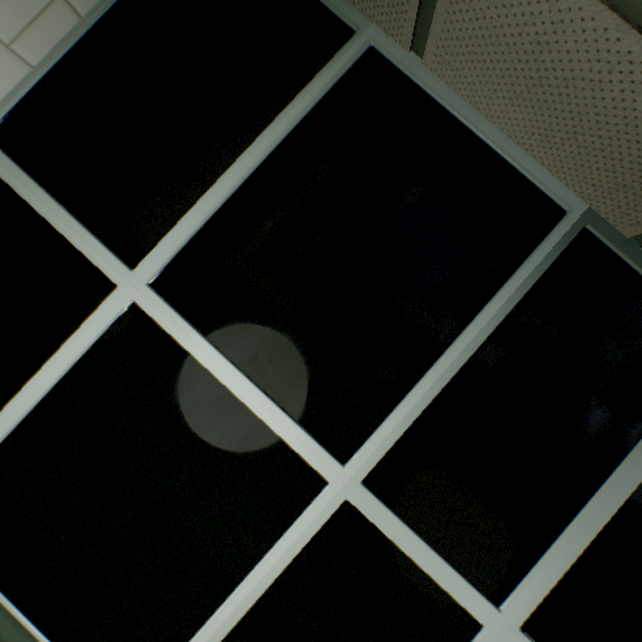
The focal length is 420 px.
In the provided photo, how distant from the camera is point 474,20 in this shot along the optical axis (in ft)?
3.62

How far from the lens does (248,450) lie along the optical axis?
148 centimetres

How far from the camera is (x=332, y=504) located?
4.66 ft

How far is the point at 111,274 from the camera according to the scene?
4.93 ft

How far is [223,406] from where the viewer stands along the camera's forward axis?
4.89ft

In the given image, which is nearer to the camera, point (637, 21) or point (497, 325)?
point (637, 21)

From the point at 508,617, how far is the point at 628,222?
4.45 feet

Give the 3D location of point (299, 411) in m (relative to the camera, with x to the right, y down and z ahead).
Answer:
(-0.07, 0.31, 1.47)

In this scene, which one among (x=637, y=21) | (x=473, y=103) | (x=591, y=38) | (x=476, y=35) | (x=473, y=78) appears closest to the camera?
(x=637, y=21)

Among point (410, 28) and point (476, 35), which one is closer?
point (476, 35)

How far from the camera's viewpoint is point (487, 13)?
1.06 metres

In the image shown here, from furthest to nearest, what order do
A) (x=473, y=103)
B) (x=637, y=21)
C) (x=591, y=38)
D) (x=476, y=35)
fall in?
(x=473, y=103), (x=476, y=35), (x=591, y=38), (x=637, y=21)

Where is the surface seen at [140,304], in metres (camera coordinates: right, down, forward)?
(-0.62, -0.06, 1.49)

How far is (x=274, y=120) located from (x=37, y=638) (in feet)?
6.34

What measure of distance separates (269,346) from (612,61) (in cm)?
124

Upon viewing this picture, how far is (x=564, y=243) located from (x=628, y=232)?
0.21m

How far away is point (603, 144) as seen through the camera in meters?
1.11

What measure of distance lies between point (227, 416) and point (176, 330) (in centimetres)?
35

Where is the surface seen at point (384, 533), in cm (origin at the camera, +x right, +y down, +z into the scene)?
(22, 70, 141)

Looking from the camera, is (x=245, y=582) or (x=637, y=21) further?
(x=245, y=582)

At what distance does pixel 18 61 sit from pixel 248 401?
1421mm

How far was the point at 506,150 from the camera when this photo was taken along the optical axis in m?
1.40

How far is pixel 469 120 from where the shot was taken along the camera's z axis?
4.64 feet
